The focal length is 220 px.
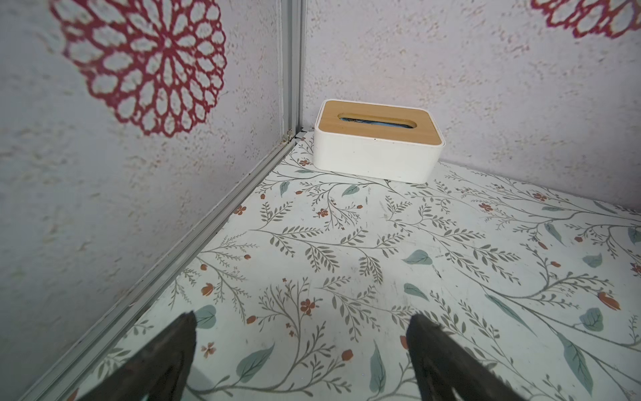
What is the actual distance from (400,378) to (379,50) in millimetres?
394

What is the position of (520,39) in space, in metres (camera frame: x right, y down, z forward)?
(0.273, -0.189, 0.283)

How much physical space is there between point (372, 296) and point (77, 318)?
279 millimetres

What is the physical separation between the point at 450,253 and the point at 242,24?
0.374 m

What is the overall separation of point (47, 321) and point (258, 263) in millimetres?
180

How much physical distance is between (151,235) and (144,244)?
0.038ft

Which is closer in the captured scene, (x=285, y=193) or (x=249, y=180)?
(x=285, y=193)

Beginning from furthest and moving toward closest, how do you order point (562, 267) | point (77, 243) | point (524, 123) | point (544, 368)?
point (524, 123)
point (562, 267)
point (77, 243)
point (544, 368)

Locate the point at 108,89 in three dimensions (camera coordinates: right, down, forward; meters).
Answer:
(-0.166, -0.086, 0.188)

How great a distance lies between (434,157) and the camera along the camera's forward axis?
11.64 inches

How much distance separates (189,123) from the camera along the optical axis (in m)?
0.266

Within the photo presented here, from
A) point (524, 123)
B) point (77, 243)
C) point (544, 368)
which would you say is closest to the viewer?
point (544, 368)

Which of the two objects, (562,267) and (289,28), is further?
(289,28)

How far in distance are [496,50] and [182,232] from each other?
475mm

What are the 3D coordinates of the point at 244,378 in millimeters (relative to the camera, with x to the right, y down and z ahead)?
(-45, 126, 168)

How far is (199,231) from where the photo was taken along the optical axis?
0.965 ft

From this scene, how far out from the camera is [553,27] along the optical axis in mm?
266

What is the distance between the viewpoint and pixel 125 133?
0.209 meters

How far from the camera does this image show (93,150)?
0.624ft

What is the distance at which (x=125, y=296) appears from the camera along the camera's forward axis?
0.800 feet

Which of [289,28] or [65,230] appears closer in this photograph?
[65,230]

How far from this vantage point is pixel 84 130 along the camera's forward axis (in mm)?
181

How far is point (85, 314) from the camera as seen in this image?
0.707ft
